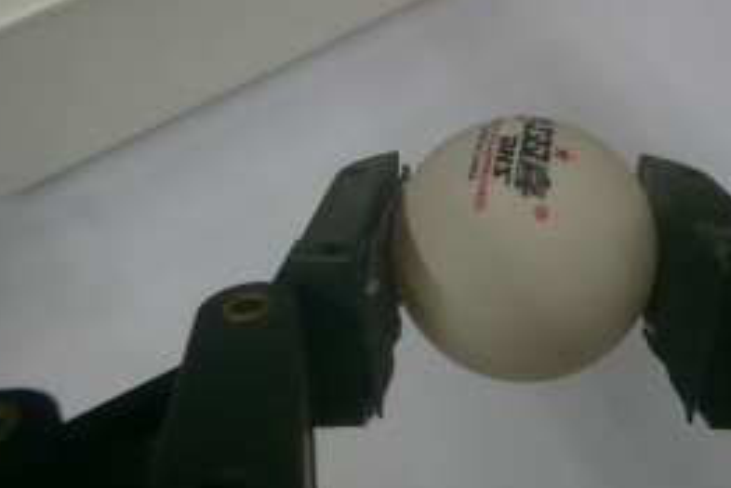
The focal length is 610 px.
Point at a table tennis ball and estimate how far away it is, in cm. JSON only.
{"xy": [525, 221], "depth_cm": 8.1}
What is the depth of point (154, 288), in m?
0.243
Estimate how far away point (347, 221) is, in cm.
8.3
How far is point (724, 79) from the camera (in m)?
0.287
